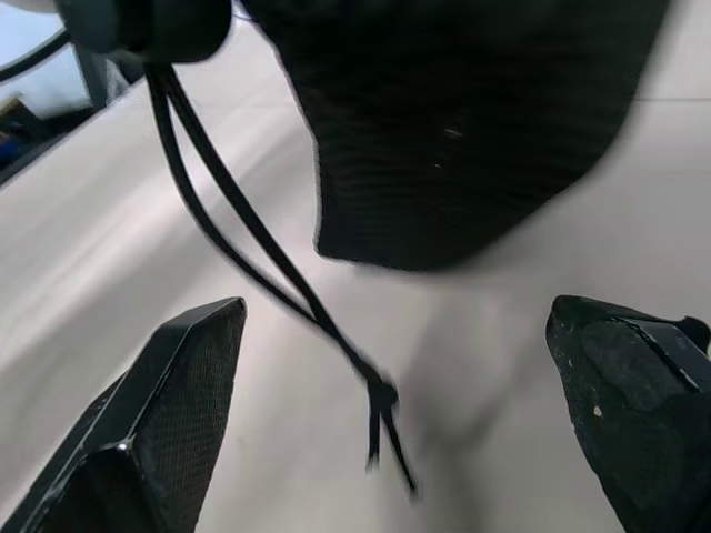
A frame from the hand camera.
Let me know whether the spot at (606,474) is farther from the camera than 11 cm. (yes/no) no
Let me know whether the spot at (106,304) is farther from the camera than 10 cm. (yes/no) yes
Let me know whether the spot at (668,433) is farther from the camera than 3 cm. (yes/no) yes
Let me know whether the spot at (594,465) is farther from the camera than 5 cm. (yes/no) yes
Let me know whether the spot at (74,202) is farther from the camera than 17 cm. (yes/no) yes
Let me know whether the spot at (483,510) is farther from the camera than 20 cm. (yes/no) no
